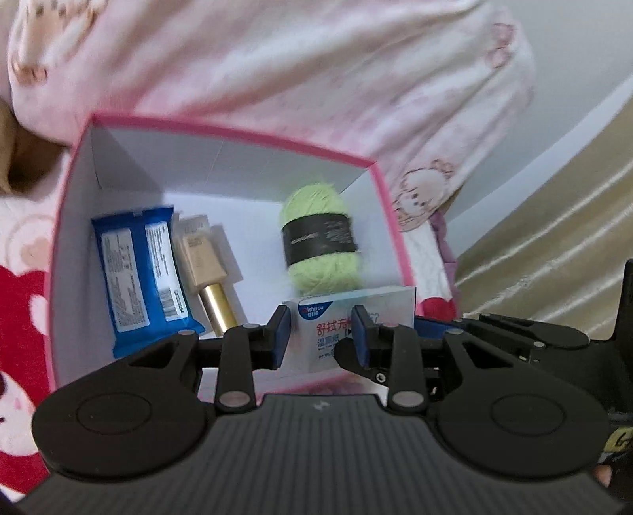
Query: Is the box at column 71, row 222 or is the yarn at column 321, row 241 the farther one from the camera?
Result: yarn
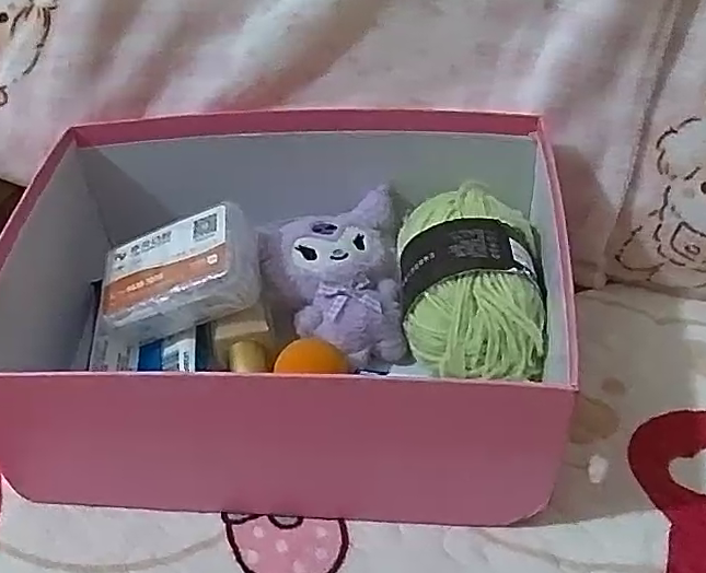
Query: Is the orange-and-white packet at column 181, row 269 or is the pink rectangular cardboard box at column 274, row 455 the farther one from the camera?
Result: orange-and-white packet
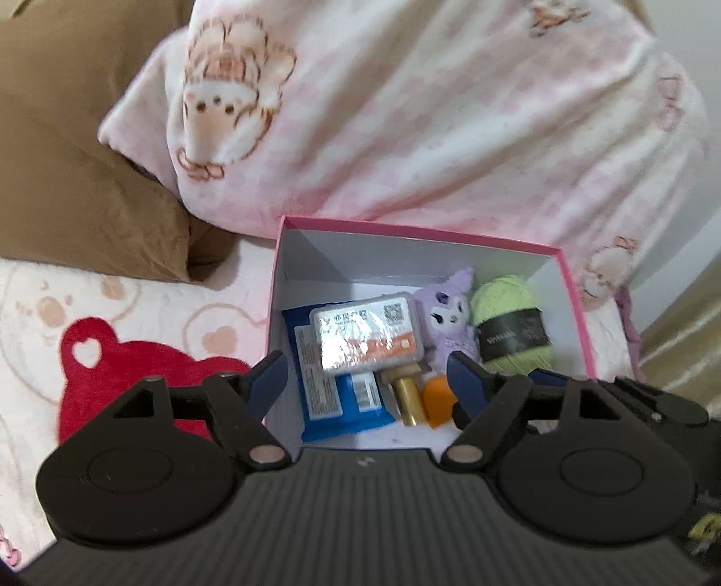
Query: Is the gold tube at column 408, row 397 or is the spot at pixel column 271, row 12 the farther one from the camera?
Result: gold tube at column 408, row 397
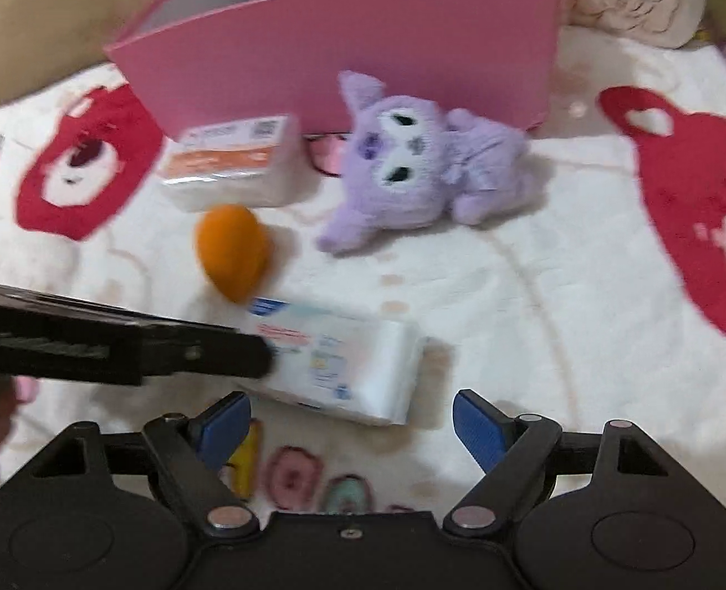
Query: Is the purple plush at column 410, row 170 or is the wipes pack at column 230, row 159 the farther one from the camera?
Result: wipes pack
